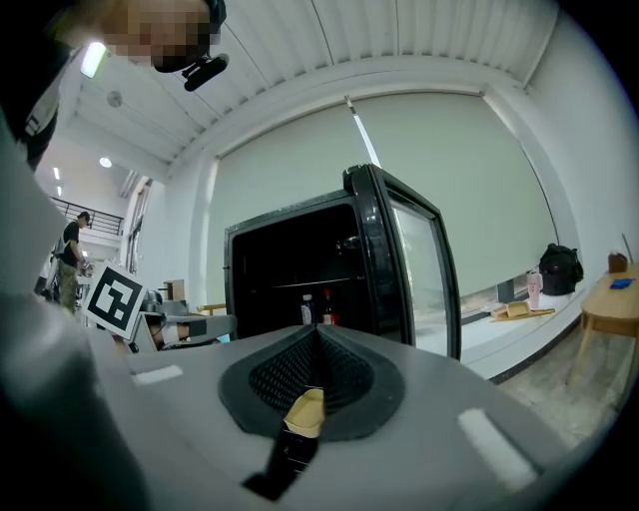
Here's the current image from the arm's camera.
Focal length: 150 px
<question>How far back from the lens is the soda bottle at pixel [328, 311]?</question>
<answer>That's 54.9 centimeters.</answer>
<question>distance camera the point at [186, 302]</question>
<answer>Somewhere near 117.9 centimeters.</answer>
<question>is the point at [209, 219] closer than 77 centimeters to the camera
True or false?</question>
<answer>false</answer>
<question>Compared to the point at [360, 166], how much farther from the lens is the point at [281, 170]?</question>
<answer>It's 107.6 centimeters farther away.</answer>
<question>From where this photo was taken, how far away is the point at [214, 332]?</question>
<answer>14.9 centimeters or so.</answer>
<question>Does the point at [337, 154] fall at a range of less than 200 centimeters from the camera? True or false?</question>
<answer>true</answer>
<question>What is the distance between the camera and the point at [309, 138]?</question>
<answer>Its depth is about 130.8 centimeters.</answer>
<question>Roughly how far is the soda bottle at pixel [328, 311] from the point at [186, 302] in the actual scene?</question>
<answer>Somewhere around 152.4 centimeters.</answer>
